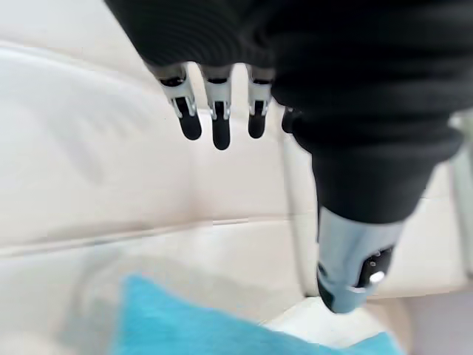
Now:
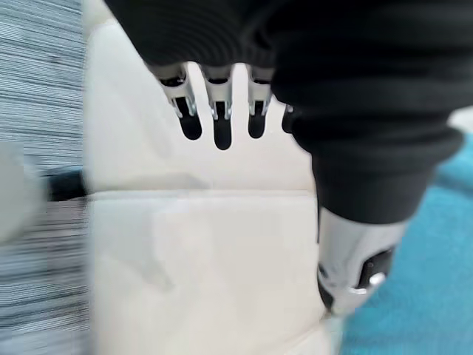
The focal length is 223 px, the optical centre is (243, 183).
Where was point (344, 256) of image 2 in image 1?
on the gripper
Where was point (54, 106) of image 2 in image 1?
out of view
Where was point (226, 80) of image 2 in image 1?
on the gripper
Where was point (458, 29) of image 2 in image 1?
on the gripper
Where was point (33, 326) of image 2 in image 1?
out of view
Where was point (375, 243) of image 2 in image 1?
on the gripper
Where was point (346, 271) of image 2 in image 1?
on the gripper
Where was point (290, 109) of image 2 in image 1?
on the gripper
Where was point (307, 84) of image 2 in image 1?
on the gripper
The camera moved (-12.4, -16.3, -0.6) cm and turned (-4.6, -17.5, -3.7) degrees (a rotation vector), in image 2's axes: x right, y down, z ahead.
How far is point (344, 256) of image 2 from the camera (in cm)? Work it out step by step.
In image 1: it moves with the camera, so can't triangulate
Depth ≈ 7.2 cm
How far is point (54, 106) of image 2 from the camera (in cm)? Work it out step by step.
In image 1: out of view, so can't triangulate
Depth ≈ 51.2 cm
